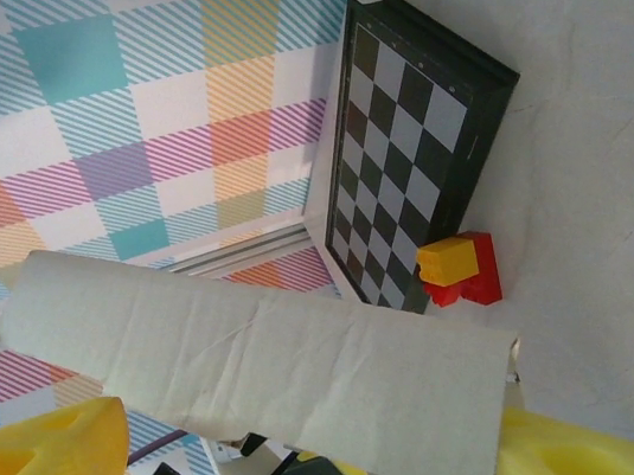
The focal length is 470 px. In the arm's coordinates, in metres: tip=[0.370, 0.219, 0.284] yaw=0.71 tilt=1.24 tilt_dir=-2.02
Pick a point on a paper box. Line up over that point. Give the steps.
Paper box: at (388, 391)
Where the gripper would land: right of the image
Error right in the image ≈ 0.009 m, ignoring height (the point only appears left of the landing spot because of the viewpoint)
Error up in the image ≈ 0.020 m
Image right, in the arm's axes = (cos(yaw), sin(yaw)) = (cos(0.71), sin(0.71)) = (0.758, 0.652)
Image up, in the arm's axes = (-sin(yaw), cos(yaw)) = (-0.652, 0.758)
Move = error right × image right + error up × image up = 0.009 × (0.758, 0.652) + 0.020 × (-0.652, 0.758) = (-0.006, 0.021) m
Target = tip + move = (0.370, 0.219) + (-0.006, 0.021) = (0.364, 0.240) m
Length of the move = √((-0.006)² + 0.021²) = 0.022 m
Lined up to begin with (within 0.02 m)? 0.022 ≥ 0.02, so no
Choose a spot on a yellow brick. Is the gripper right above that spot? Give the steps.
Yellow brick: at (448, 263)
Where the gripper would land: right of the image
Error right in the image ≈ -0.154 m
Error up in the image ≈ -0.224 m
Image right, in the arm's axes = (cos(yaw), sin(yaw)) = (cos(0.71), sin(0.71)) = (0.758, 0.652)
Image up, in the arm's axes = (-sin(yaw), cos(yaw)) = (-0.652, 0.758)
Move = error right × image right + error up × image up = -0.154 × (0.758, 0.652) + (-0.224) × (-0.652, 0.758) = (0.029, -0.270) m
Target = tip + move = (0.370, 0.219) + (0.029, -0.270) = (0.399, -0.051) m
Length of the move = √(0.029² + (-0.270)²) = 0.272 m
Lined up (within 0.02 m)? 0.272 ≥ 0.02, so no
